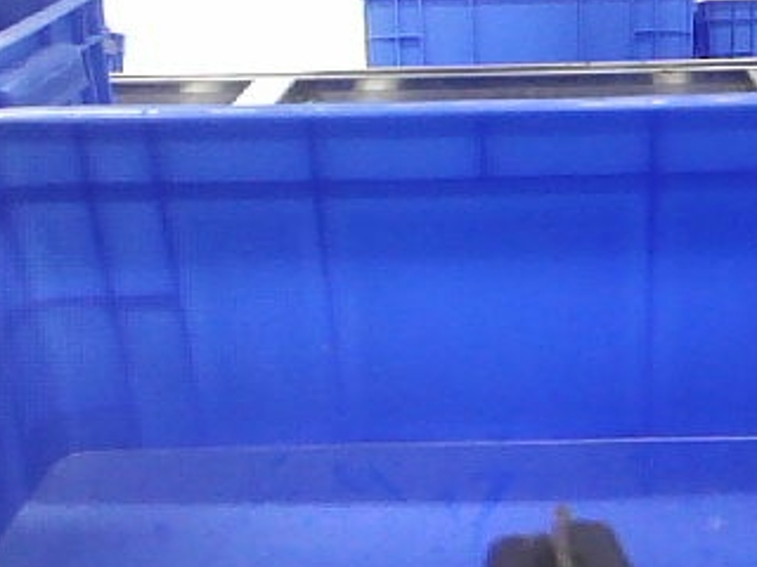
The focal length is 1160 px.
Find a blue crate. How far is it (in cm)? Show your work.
Pixel: (552, 12)
Edges: (366, 20), (692, 12)
Span in pixels = sqrt((692 - 366)**2 + (20 - 12)**2) = 326 px
Actual span ~ 41.8 cm
Distance from the camera = focal length * actual span / span in pixels = 1160 * 41.8 / 326 = 148.7 cm
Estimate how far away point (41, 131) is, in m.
0.47
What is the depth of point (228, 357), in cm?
51.4
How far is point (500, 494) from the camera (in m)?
0.50
